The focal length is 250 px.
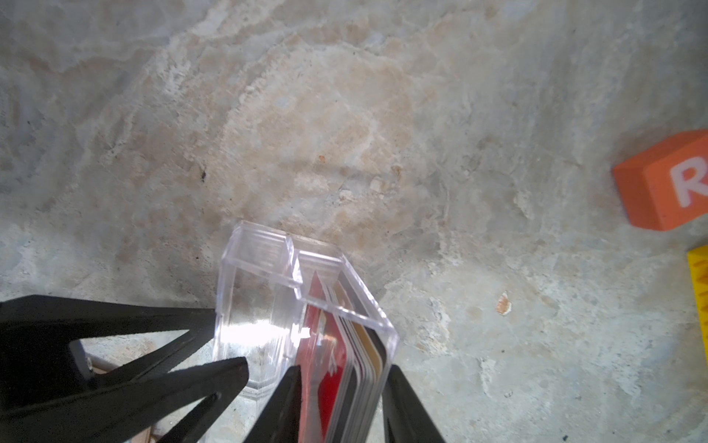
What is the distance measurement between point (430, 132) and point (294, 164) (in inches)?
2.82

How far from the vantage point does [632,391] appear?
0.465 ft

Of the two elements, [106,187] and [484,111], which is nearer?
[484,111]

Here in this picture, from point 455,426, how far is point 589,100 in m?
0.180

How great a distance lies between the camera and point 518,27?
0.112 m

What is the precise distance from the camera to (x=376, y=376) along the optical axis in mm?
84

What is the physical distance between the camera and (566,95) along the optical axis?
4.53 inches

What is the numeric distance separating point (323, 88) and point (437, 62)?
55 mm

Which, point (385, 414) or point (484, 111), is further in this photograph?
point (484, 111)

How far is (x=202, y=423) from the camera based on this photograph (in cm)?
10.1

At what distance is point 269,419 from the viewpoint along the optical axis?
0.066 metres

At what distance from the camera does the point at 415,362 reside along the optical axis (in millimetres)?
150

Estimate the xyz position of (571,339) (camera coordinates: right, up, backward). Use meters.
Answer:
(0.129, -0.052, -0.139)

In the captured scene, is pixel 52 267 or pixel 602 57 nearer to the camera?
pixel 602 57

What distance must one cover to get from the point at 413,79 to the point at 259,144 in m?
0.083

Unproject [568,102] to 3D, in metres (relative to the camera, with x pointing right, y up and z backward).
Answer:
(0.105, 0.060, -0.116)

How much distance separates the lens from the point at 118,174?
14.1 cm
